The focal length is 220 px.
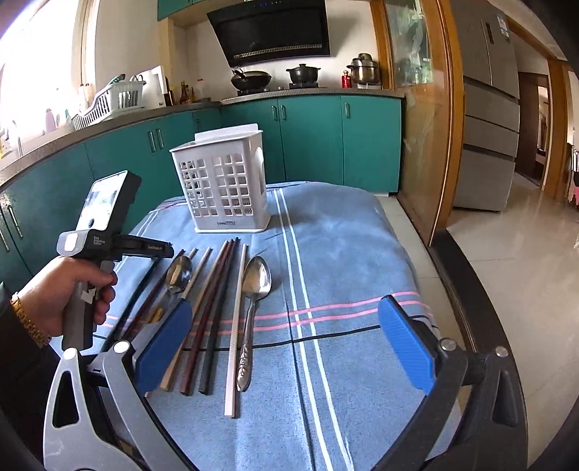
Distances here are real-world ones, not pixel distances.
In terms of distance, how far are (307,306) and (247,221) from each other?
0.602ft

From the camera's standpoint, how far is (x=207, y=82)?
164.9cm

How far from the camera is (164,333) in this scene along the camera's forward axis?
0.076 m

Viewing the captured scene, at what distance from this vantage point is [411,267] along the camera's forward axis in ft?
0.907

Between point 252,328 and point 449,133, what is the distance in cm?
105.6

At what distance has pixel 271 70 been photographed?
61.59 inches

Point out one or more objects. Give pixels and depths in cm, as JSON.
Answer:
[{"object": "silver spoon", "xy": [253, 290], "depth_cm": 25.6}]

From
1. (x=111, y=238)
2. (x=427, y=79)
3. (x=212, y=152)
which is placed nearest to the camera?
(x=111, y=238)

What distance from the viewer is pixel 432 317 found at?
0.201 m

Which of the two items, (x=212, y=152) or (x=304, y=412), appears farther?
(x=212, y=152)

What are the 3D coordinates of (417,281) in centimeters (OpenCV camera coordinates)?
(17.5, 6.2, 25.7)

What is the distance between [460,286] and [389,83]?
1.638 metres

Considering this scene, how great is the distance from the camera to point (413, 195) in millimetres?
1231

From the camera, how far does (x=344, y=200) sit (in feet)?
1.383

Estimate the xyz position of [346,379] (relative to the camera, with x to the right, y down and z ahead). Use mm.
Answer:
(52, 123, 157)

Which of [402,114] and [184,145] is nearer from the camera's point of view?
[184,145]

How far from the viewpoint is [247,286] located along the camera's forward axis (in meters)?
0.256

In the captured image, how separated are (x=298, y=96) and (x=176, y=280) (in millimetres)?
1413
